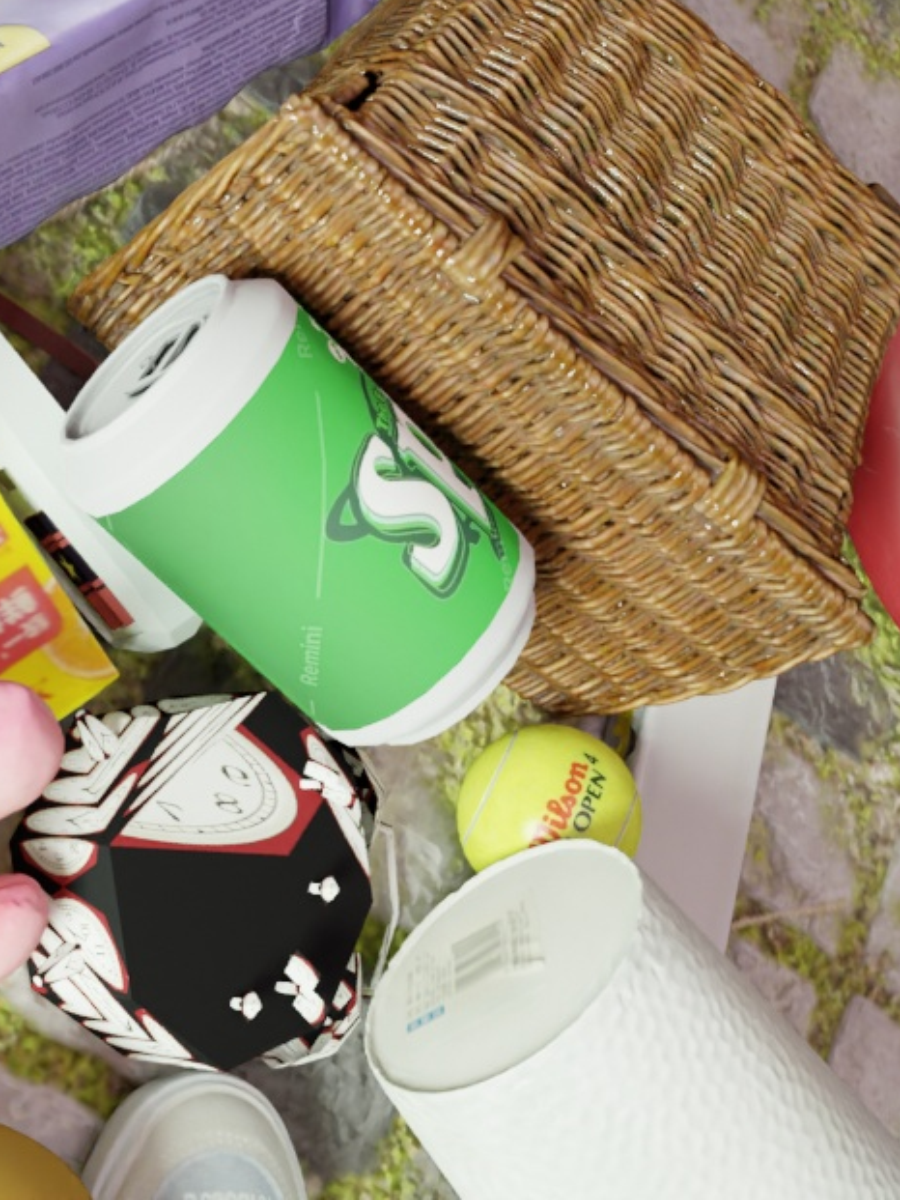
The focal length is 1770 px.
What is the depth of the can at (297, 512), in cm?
53.8
